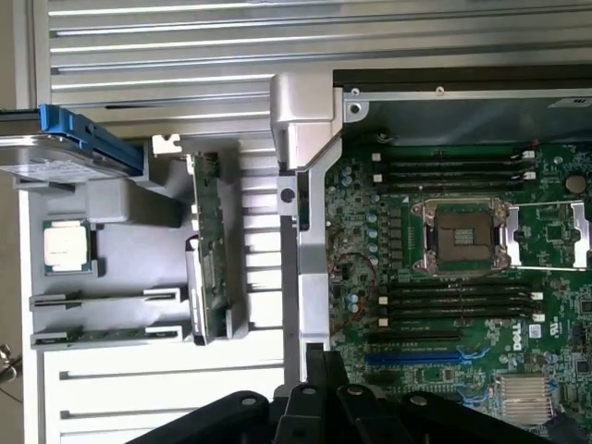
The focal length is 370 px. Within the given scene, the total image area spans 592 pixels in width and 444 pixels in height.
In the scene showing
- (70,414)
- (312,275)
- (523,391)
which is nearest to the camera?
(312,275)

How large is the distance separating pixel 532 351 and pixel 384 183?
0.731 feet

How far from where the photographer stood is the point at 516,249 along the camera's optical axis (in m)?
0.348

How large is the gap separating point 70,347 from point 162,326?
9.4 centimetres

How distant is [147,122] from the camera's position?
1.256 feet

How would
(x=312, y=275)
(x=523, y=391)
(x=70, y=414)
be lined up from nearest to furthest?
1. (x=312, y=275)
2. (x=523, y=391)
3. (x=70, y=414)

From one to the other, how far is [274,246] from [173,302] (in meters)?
0.113

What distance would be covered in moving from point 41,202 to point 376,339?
36.4 cm

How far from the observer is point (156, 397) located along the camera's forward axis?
37.3 cm

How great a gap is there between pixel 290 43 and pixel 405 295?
0.287 meters

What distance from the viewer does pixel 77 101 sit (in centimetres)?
38.4

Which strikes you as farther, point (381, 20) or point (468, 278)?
point (381, 20)

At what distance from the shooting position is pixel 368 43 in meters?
0.385

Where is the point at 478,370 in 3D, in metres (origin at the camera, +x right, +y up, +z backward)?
(0.182, -0.143, -0.357)

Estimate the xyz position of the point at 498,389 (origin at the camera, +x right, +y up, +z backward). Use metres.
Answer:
(0.200, -0.161, -0.355)

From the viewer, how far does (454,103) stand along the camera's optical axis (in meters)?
0.225

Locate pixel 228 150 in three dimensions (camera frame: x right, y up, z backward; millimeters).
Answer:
(-69, 79, -378)

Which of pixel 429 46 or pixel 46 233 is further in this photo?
pixel 429 46

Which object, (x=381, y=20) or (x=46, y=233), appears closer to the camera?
(x=46, y=233)

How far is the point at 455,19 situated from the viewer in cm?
38.5

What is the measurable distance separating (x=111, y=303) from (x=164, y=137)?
20.2cm

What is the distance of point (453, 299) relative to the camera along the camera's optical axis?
359 millimetres

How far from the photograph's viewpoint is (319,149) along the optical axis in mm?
216
